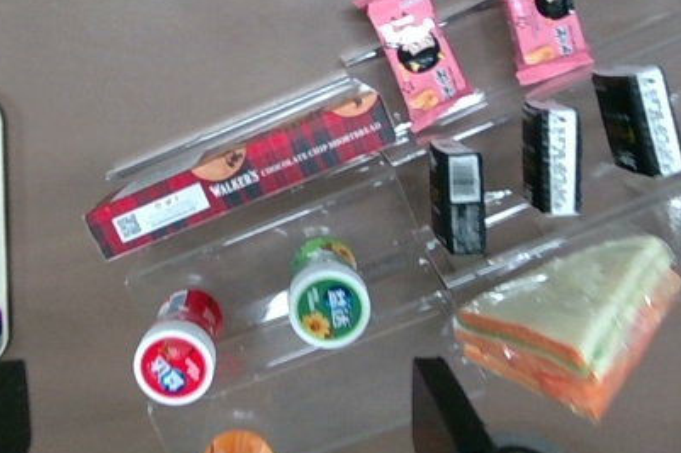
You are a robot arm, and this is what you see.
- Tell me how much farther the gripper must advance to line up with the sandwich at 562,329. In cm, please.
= 19.8
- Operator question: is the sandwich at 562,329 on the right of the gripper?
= Yep.
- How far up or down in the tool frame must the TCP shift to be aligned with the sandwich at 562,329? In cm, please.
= down: 7.8
